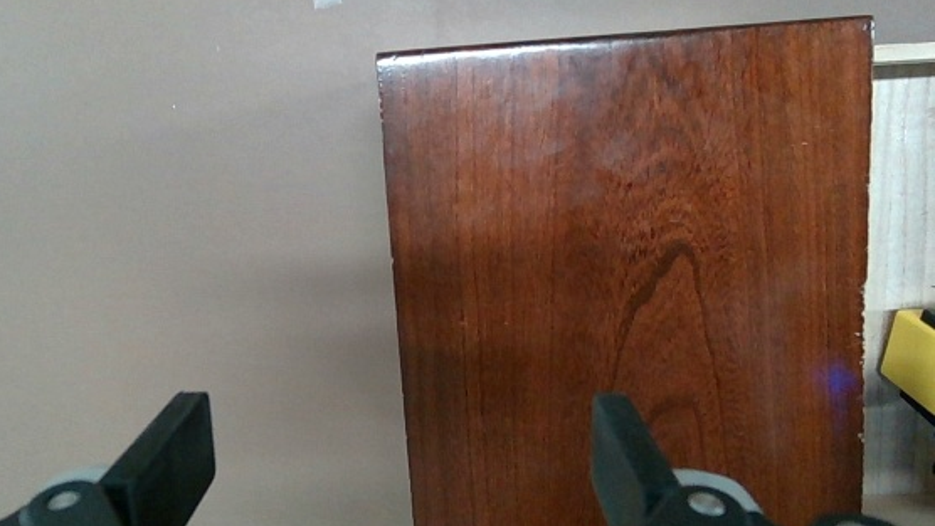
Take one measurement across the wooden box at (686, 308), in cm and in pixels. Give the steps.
True size ~ 25.2 cm
Endpoints: (398, 331), (864, 295)
Apparent size = sqrt((864 - 398)**2 + (331 - 295)**2) = 467 px
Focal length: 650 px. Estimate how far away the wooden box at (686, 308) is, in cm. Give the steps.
Depth = focal length * true size / apparent size = 650 * 25.2 / 467 = 35.1 cm
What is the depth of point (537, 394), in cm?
36.6
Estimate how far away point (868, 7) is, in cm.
51.8
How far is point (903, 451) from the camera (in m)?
0.457
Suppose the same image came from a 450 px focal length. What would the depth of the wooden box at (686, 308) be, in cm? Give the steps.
Depth = focal length * true size / apparent size = 450 * 25.2 / 467 = 24.3 cm
